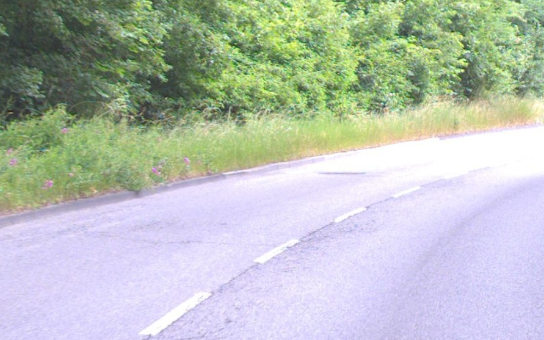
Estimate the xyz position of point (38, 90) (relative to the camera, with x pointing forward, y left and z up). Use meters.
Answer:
(31.01, 3.45, 1.18)

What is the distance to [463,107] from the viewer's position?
56.8m

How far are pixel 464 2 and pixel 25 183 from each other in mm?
34194

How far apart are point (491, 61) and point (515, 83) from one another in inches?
152

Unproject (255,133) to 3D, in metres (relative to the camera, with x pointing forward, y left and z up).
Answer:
(40.58, 0.32, 0.70)

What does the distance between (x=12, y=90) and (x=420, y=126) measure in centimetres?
2288

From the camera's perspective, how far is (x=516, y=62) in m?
61.1

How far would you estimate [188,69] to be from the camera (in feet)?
138

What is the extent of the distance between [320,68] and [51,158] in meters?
18.5

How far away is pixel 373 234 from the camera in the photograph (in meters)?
25.2

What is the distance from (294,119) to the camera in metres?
42.5

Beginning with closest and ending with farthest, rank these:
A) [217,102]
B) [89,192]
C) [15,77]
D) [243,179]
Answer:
1. [89,192]
2. [15,77]
3. [243,179]
4. [217,102]

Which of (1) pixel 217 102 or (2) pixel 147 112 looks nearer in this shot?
(2) pixel 147 112

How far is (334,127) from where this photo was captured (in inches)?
1795

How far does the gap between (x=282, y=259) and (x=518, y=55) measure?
4312 centimetres

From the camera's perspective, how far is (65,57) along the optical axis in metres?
35.2

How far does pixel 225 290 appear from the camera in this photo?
17.6 meters

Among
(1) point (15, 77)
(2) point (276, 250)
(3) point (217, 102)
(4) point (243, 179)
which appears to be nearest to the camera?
(2) point (276, 250)

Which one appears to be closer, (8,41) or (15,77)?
(8,41)

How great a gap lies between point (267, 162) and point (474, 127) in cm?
1962

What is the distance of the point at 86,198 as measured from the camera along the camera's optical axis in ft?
87.5

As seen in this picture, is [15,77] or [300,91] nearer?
[15,77]

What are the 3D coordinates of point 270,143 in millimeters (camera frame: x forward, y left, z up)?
(39882, 39, 507)
